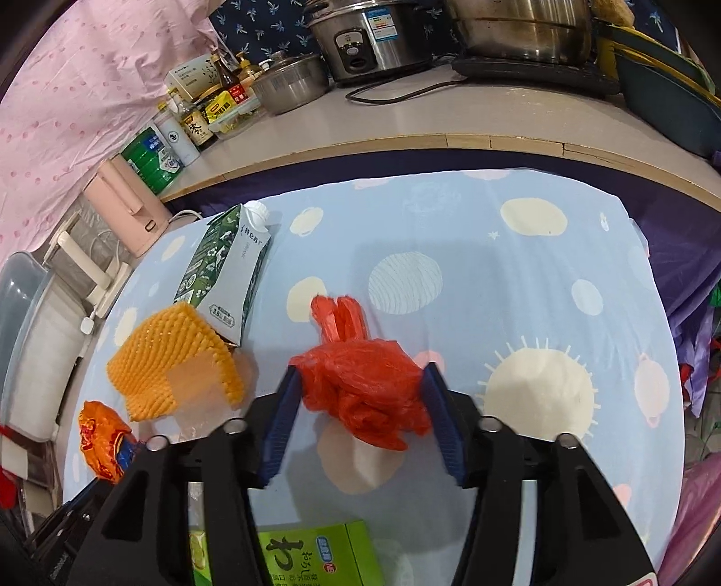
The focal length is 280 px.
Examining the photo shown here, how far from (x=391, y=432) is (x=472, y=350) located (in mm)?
59

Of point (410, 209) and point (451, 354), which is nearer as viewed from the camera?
point (451, 354)

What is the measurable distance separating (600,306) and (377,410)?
14.3 centimetres

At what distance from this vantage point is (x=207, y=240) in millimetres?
199

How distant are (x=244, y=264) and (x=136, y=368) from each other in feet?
0.391

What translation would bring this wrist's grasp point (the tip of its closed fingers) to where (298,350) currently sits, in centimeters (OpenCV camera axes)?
(-4.2, -0.7, 4.3)

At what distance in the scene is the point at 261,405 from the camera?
8.6 cm

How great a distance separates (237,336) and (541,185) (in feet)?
0.894

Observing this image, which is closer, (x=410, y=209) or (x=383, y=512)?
(x=383, y=512)

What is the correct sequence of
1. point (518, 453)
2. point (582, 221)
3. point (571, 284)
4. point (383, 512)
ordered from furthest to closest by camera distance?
point (582, 221) > point (571, 284) > point (383, 512) > point (518, 453)

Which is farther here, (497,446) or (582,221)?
(582,221)

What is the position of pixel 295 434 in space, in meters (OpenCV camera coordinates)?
(-0.038, 0.074, 0.142)

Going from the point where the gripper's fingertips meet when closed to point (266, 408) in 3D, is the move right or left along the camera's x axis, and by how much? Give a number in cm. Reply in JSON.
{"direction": "left", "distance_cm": 3.3}

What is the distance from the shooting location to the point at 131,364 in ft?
0.491

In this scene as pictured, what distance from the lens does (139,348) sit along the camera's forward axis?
0.465 ft

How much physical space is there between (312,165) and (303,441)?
305 millimetres

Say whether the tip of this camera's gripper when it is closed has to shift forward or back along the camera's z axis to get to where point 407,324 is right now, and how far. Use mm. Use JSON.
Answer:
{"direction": "forward", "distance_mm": 29}

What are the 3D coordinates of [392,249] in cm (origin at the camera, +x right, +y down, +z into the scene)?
(2.1, -3.7, 19.2)

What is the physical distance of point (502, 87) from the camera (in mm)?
279

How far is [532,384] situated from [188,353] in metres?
0.188

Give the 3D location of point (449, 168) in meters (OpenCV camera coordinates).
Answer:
(0.087, -0.134, 0.246)

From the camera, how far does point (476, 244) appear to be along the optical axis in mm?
174

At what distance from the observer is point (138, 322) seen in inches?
10.67

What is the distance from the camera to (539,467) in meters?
0.060

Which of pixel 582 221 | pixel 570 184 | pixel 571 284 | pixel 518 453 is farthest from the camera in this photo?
pixel 570 184

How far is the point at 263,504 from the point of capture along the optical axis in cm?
12.1

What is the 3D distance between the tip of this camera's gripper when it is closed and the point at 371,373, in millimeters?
16
